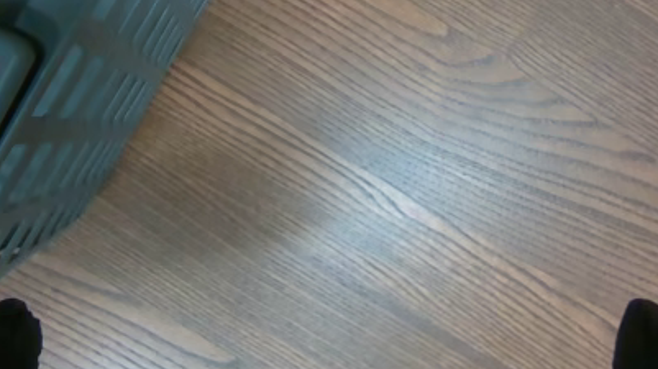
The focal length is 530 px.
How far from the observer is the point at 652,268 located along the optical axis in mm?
413

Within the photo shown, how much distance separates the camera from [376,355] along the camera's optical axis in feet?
1.304

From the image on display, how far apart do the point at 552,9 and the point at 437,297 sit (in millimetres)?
232

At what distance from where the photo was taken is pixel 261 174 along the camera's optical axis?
38.1 centimetres

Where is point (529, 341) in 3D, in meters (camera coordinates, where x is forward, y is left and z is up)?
(0.407, -0.148, -0.116)

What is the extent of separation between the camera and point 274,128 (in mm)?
380

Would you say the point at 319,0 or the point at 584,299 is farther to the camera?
the point at 584,299

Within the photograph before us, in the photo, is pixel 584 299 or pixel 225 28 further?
pixel 584 299

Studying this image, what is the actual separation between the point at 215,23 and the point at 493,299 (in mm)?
285

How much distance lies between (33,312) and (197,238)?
0.124 m

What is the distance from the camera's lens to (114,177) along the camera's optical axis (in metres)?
0.372

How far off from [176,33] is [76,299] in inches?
8.00

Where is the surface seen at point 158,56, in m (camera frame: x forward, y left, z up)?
(0.287, 0.094, 0.071)

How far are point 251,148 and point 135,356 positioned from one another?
16.8cm

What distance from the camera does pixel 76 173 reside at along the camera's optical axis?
257mm

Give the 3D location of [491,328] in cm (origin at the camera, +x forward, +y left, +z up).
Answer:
(40.4, -11.9, -10.6)

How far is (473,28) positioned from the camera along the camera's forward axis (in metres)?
0.389

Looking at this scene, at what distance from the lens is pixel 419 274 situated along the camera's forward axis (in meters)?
0.397

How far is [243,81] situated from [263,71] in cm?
1.6

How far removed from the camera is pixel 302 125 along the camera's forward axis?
38.2 centimetres

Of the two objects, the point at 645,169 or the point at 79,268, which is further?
the point at 645,169

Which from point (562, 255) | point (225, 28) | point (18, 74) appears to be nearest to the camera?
point (18, 74)

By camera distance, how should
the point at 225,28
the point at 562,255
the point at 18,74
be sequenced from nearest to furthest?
the point at 18,74 < the point at 225,28 < the point at 562,255
